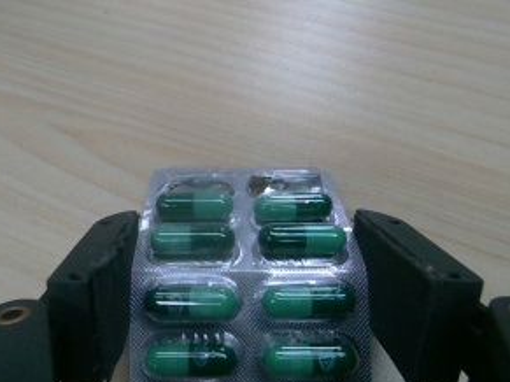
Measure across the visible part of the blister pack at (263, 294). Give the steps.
Real span: about 5.0 cm
Opposite edges: (132, 294), (365, 294)
Span in the image = 365 - 132 = 233 px
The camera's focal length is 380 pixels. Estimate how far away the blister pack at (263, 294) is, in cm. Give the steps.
Depth = focal length * real span / span in the image = 380 * 5.0 / 233 = 8.2 cm
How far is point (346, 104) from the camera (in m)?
0.146
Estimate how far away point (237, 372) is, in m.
0.076
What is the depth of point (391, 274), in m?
0.074
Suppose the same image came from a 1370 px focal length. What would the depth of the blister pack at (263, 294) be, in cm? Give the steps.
Depth = focal length * real span / span in the image = 1370 * 5.0 / 233 = 29.4 cm
